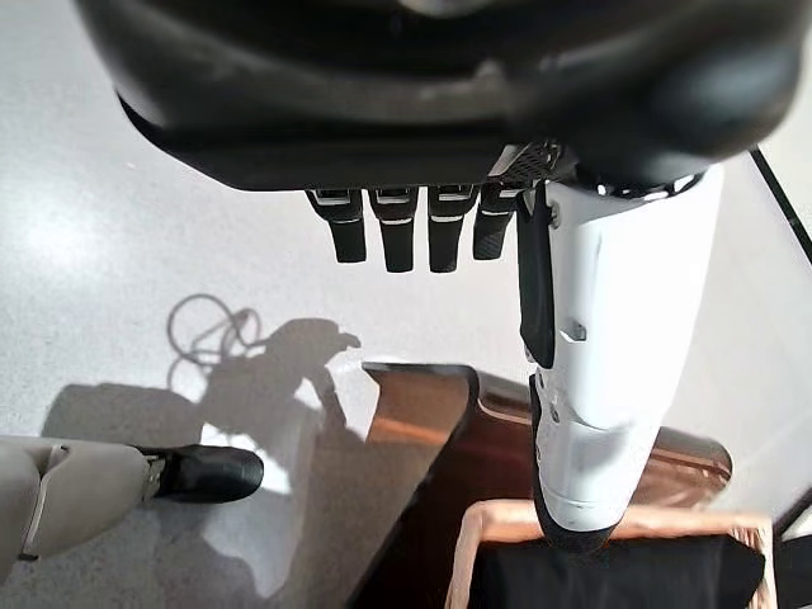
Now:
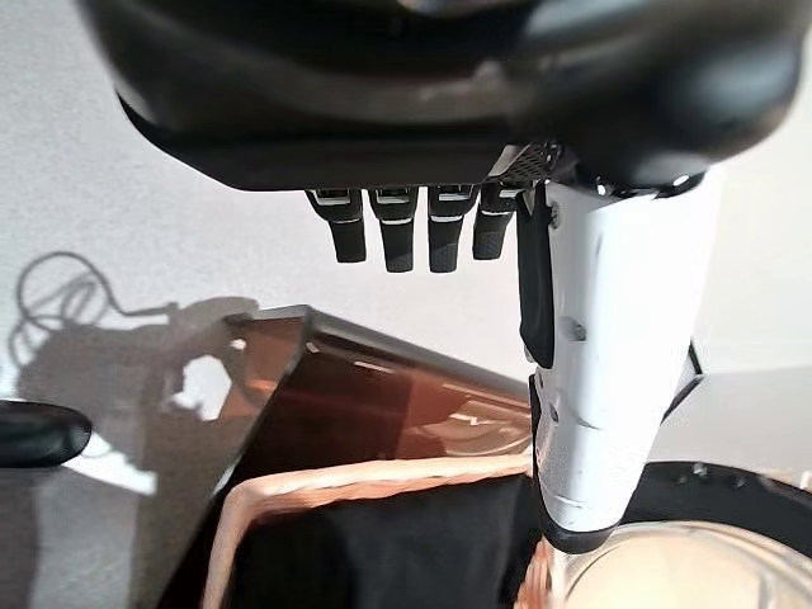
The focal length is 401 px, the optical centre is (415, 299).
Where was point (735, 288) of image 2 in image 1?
out of view
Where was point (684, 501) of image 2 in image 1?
out of view
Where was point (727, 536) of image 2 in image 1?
out of view
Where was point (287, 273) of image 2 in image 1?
[413, 317]
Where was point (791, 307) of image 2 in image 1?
out of view
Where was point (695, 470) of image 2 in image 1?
out of view
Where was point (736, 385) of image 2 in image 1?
out of view
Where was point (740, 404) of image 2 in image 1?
out of view
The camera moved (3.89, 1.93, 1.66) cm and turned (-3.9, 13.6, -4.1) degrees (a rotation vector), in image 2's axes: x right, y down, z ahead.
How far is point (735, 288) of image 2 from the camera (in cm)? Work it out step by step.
Match in image 1: out of view, so can't triangulate
Depth ≈ 115.3 cm
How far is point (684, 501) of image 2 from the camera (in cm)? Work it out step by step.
Match in image 1: out of view, so can't triangulate
Depth ≈ 38.2 cm
